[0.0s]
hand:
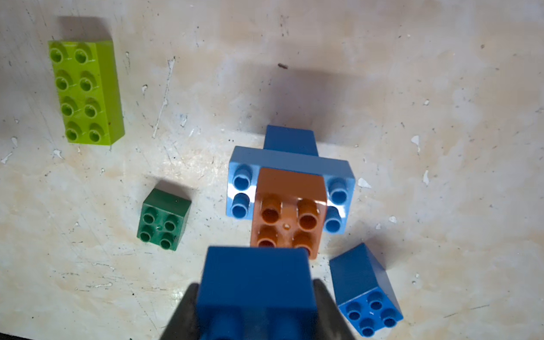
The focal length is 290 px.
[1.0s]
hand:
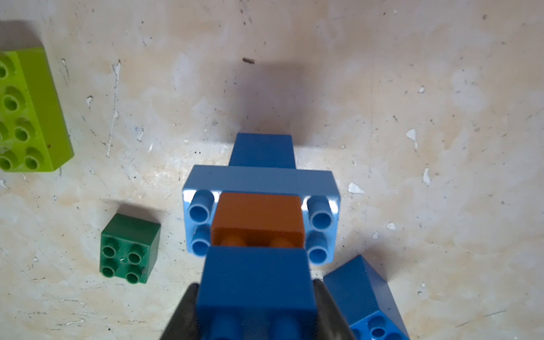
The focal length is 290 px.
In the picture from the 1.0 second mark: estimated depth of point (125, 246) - 182 mm
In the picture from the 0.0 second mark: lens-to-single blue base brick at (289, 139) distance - 184 mm
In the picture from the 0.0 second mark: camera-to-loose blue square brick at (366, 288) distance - 206 mm
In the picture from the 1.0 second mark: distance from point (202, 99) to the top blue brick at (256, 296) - 109 mm
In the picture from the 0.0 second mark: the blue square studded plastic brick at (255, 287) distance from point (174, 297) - 222 mm
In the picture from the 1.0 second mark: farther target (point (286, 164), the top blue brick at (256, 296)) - point (286, 164)
